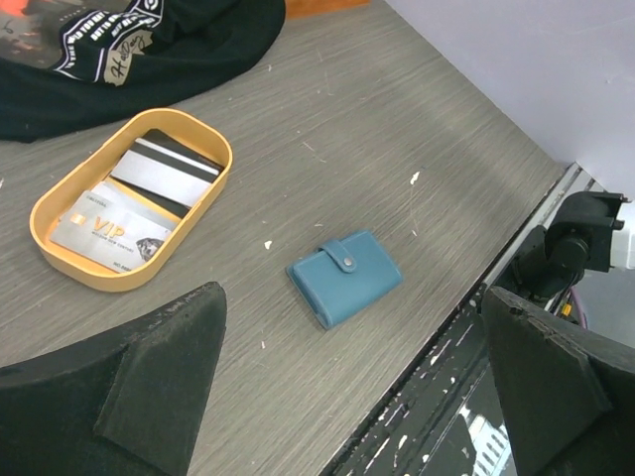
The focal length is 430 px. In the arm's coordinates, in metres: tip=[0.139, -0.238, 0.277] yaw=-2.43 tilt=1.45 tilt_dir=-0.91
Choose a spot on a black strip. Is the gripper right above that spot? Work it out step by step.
Black strip: at (166, 159)
Spot straight below the gripper: (237, 422)
Gap right in the picture ≈ -0.111 m
Gap up in the picture ≈ 0.234 m
Picture right, in the arm's axes = (cos(yaw), sin(yaw)) = (cos(-2.43), sin(-2.43)) = (-0.757, -0.653)
Picture up, in the arm's axes = (-sin(yaw), cos(yaw)) = (0.653, -0.757)
Move = gap right · picture right + gap up · picture up = -0.111 · (-0.757, -0.653) + 0.234 · (0.653, -0.757) = (0.237, -0.105) m
Target = tip + move = (0.139, -0.238) + (0.237, -0.105) = (0.376, -0.343) m
Distance to move = √(0.237² + (-0.105)²) = 0.259 m
Lined up (within 0.02 m)? 0.259 ≥ 0.02, so no
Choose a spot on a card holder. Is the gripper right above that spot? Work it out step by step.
Card holder: at (346, 275)
Spot straight below the gripper: (237, 422)
Gap right in the picture ≈ 0.085 m
Gap up in the picture ≈ 0.145 m
Picture right, in the arm's axes = (cos(yaw), sin(yaw)) = (cos(-2.43), sin(-2.43)) = (-0.757, -0.653)
Picture up, in the arm's axes = (-sin(yaw), cos(yaw)) = (0.653, -0.757)
Move = gap right · picture right + gap up · picture up = 0.085 · (-0.757, -0.653) + 0.145 · (0.653, -0.757) = (0.030, -0.165) m
Target = tip + move = (0.139, -0.238) + (0.030, -0.165) = (0.169, -0.403) m
Distance to move = √(0.030² + (-0.165)²) = 0.168 m
Lined up (within 0.02 m)? 0.168 ≥ 0.02, so no
